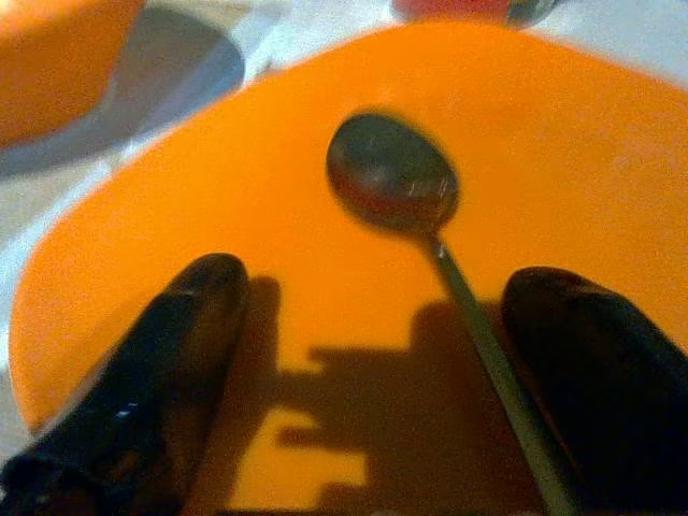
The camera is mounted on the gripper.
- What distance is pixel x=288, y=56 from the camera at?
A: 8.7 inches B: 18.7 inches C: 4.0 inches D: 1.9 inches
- A: 8.7 inches
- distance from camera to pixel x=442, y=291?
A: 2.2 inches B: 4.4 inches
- B: 4.4 inches
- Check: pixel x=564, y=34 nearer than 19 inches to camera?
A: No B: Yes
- B: Yes
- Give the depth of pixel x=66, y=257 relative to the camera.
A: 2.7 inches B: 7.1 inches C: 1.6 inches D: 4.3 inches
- D: 4.3 inches
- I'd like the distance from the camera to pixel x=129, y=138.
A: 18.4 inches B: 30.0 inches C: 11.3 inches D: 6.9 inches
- D: 6.9 inches
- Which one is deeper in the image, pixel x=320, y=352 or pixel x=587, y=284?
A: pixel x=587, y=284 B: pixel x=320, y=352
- B: pixel x=320, y=352
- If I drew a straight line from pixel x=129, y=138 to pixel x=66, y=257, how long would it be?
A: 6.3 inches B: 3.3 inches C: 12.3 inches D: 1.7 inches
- B: 3.3 inches
